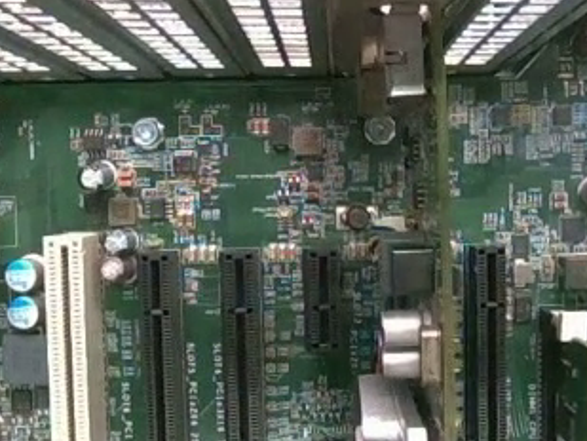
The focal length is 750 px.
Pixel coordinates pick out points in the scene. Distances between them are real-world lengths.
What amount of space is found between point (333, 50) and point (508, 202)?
2.63 inches

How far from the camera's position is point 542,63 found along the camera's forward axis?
0.611 feet

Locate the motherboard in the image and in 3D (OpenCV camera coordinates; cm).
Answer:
(261,164), at (-0.8, -1.4, 19.1)

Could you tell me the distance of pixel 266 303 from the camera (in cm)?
19.2

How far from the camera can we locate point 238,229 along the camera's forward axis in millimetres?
192

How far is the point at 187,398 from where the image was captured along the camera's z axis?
19.3cm

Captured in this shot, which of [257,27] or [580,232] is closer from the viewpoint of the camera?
[257,27]

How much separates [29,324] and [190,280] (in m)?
0.040

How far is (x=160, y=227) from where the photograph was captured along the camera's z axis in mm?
193

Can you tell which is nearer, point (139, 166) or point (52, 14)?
point (52, 14)

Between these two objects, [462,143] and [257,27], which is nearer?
[257,27]

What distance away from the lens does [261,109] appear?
0.626 feet

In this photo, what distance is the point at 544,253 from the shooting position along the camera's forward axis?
188 millimetres

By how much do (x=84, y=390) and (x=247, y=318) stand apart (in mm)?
42

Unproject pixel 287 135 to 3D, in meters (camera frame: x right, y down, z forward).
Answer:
(-0.001, -0.021, 0.190)

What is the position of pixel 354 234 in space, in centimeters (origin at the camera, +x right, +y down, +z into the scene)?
(1.6, 0.4, 19.0)

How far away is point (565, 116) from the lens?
18.6 cm

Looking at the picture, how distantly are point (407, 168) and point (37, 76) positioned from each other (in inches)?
3.67

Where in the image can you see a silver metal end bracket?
(394, 409)
